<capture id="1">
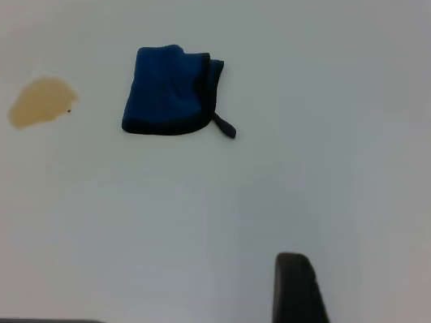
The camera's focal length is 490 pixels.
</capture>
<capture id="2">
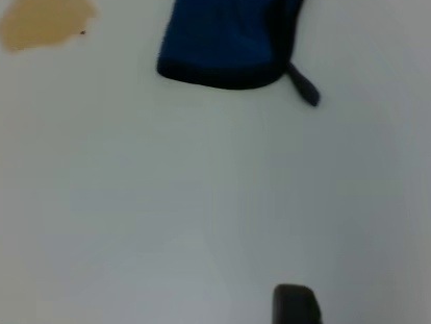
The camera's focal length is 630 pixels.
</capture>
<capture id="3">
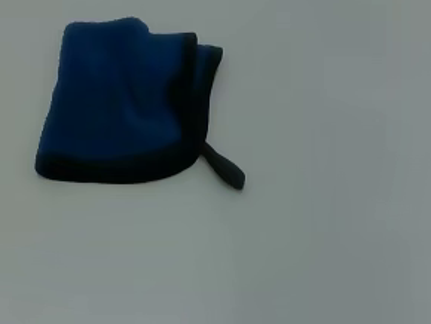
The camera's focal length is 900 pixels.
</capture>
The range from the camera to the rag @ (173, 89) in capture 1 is 58.6 cm.
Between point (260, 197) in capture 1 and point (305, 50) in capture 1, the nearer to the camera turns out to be point (260, 197) in capture 1.
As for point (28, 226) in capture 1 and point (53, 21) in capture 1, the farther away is point (53, 21) in capture 1.
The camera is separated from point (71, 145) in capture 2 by 49.1 cm.
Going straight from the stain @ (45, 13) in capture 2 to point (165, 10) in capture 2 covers 10.1 cm.
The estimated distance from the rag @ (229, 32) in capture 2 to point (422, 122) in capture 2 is 16.7 cm.
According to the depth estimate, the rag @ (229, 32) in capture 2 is 51.3 cm from the camera.
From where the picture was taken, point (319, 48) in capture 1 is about 62.9 cm away.
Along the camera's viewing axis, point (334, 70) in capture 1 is 61.0 cm out.
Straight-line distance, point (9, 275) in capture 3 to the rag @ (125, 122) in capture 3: 12.4 cm.
